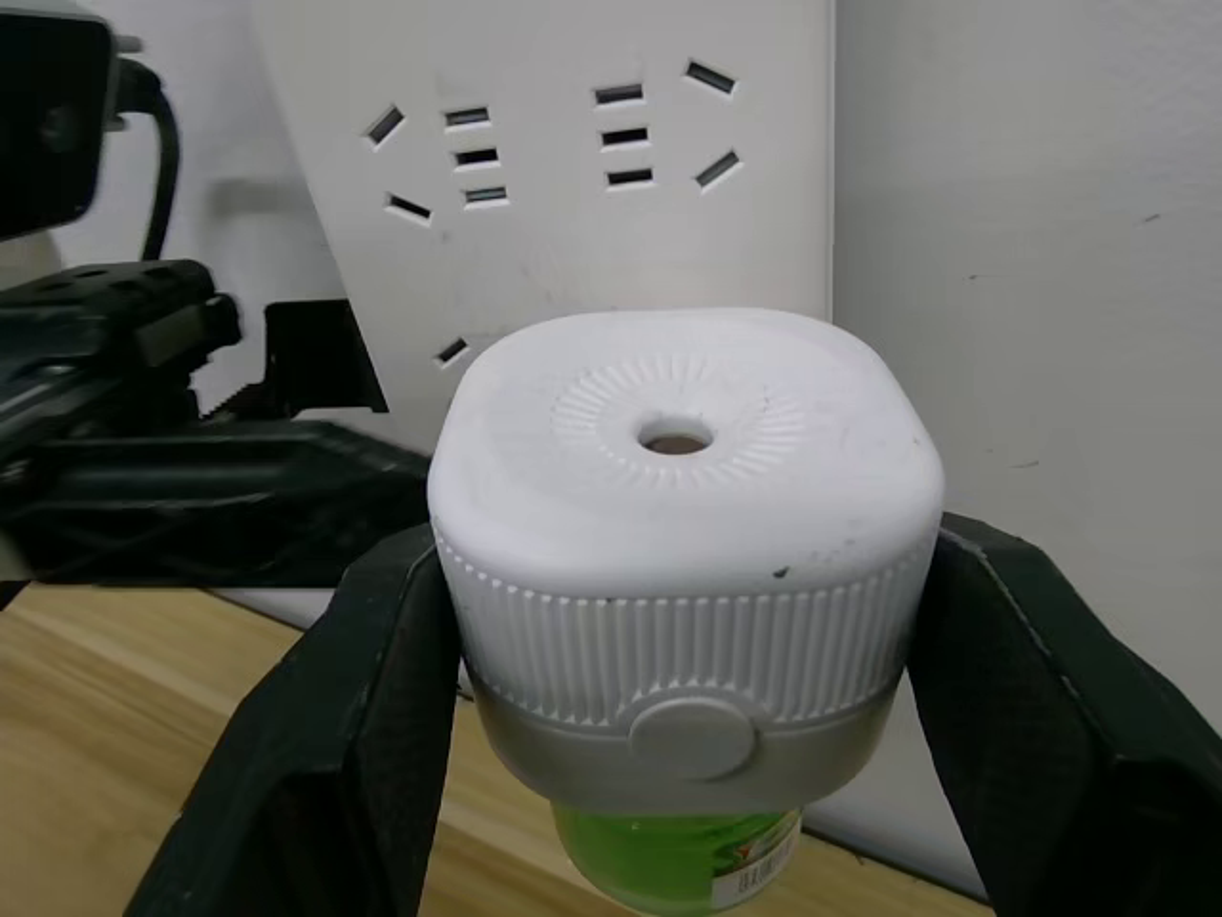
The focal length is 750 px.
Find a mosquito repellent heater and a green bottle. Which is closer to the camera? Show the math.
Mosquito repellent heater: pixel (682, 507), depth ≈ 7.2 cm
Green bottle: pixel (678, 841), depth ≈ 9.7 cm
Depths: 7.2 < 9.7
Closer: mosquito repellent heater
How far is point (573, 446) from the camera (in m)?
0.082
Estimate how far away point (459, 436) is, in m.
0.084
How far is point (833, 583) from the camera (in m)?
0.070
